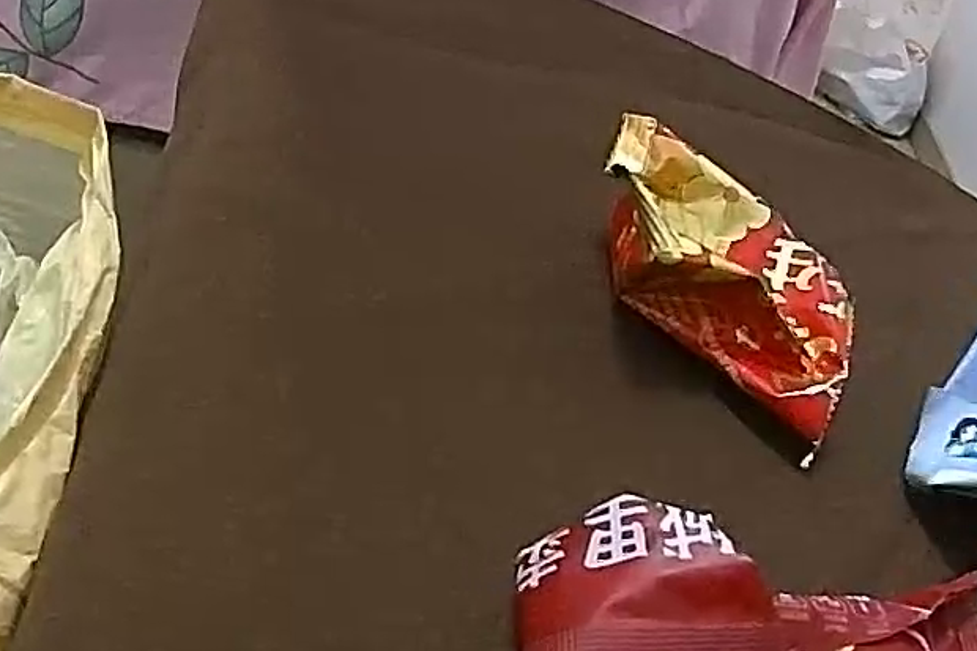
Prompt: If the image centre were the origin and the x-axis pointed left, would the red-gold snack bag located at (731, 284)'s x value be negative or positive?
Response: Negative

Prompt: Rotate the picture 90 degrees clockwise: which edge, bottom or top, is the red-gold snack bag located at (731, 284) now closer to?
Response: Bottom

